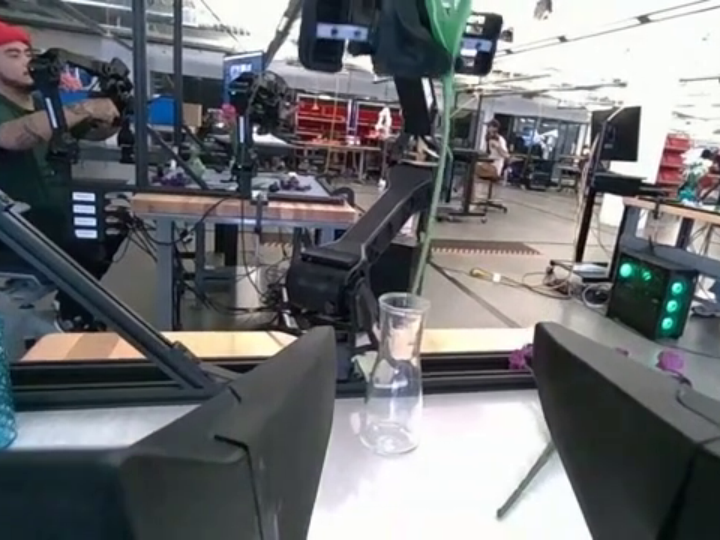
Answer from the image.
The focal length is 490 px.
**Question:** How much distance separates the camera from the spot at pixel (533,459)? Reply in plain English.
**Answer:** Measured from the camera, the spot at pixel (533,459) is 463 millimetres away.

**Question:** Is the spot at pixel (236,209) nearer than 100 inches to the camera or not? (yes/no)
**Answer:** Yes

